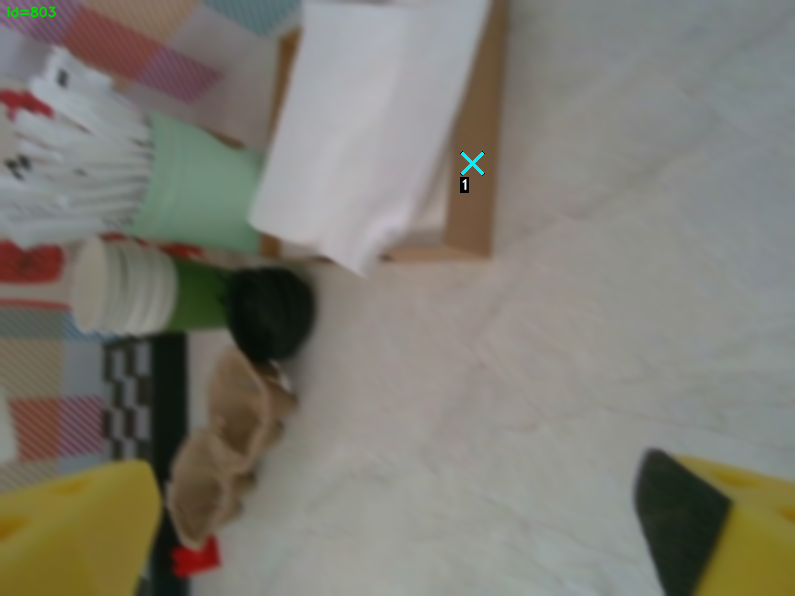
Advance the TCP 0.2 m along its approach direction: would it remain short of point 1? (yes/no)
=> yes
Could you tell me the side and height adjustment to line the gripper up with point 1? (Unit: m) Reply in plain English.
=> The move is 0.051 m right and 0.011 m up.
